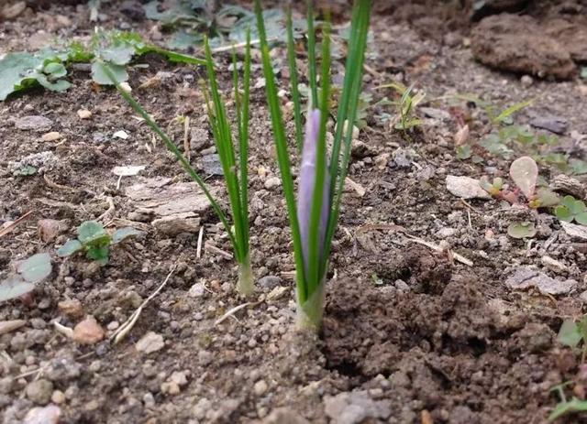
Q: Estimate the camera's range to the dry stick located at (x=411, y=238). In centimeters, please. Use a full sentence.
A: Relative to the camera, the dry stick located at (x=411, y=238) sits at a depth of 38.8 centimeters.
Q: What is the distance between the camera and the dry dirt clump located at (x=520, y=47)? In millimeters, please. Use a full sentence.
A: The dry dirt clump located at (x=520, y=47) has a depth from the camera of 565 millimeters.
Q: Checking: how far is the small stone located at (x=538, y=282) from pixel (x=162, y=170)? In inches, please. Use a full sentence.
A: The vector from the small stone located at (x=538, y=282) to pixel (x=162, y=170) has a length of 5.8 inches.
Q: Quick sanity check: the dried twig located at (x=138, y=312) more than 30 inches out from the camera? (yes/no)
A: No.
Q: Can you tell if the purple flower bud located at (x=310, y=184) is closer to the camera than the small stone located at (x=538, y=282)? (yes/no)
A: Yes.
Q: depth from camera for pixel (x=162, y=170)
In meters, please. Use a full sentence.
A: The depth of pixel (x=162, y=170) is 0.419 meters.
